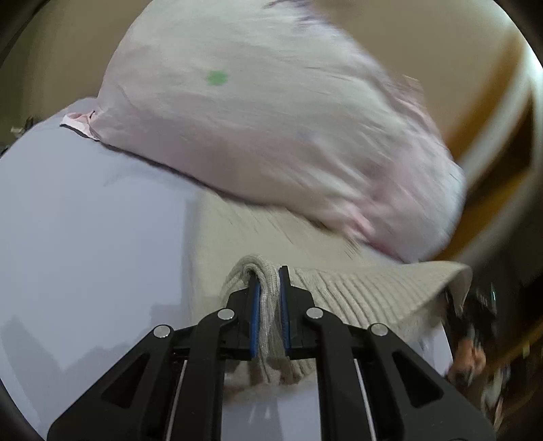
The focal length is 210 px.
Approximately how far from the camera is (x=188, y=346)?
0.06 meters

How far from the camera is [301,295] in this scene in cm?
9.3

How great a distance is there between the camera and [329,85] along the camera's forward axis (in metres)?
0.24

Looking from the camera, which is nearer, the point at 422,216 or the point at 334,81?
the point at 334,81

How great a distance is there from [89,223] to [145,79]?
0.18 metres

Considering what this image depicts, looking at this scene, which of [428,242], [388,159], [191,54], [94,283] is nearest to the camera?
[94,283]

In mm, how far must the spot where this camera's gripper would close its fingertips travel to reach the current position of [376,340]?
82

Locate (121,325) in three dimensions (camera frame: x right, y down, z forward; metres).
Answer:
(-0.110, 0.077, 0.117)

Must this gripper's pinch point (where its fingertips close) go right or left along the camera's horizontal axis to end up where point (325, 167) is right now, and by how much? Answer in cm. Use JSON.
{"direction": "right", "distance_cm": 8.8}

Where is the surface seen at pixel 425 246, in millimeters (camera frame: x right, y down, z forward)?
(464, 66, 492)

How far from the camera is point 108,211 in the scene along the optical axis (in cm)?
16.4

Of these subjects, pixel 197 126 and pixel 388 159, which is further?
pixel 388 159

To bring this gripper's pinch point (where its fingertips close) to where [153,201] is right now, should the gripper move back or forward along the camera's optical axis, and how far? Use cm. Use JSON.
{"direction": "forward", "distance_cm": 7.9}

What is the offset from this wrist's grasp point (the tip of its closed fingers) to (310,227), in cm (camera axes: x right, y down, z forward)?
(7.3, -2.8, 22.8)

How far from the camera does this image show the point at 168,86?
0.19 m

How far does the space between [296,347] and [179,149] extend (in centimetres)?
25.7

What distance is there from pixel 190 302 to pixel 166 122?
8.05 inches

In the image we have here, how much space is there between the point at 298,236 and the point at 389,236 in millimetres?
288

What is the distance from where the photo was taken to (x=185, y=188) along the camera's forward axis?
0.834 feet

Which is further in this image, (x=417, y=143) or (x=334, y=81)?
(x=417, y=143)

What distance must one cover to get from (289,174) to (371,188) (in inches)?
8.01

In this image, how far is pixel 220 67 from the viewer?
0.19 m

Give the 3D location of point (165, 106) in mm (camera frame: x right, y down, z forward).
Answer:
(-121, -139, 201)

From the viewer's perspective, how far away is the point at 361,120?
0.28 meters

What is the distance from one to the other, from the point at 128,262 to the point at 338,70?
352 mm

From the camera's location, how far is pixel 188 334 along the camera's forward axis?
7.1 centimetres

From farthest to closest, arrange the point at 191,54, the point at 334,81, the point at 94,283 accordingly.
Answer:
the point at 334,81, the point at 191,54, the point at 94,283
